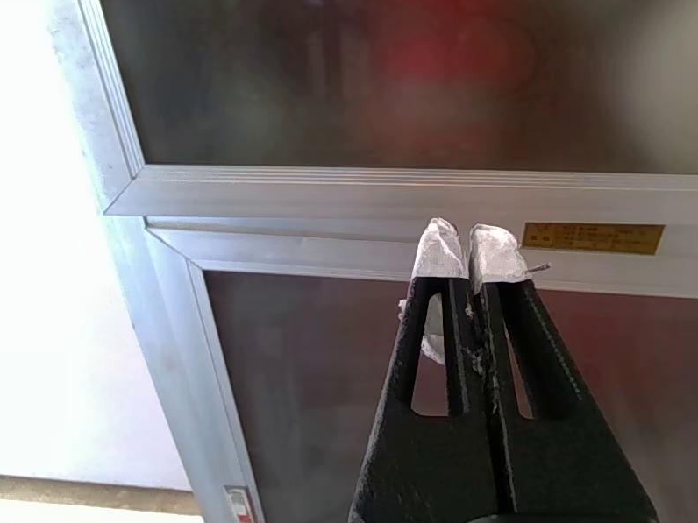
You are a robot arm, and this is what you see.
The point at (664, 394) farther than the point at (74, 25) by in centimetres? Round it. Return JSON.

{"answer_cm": 8}

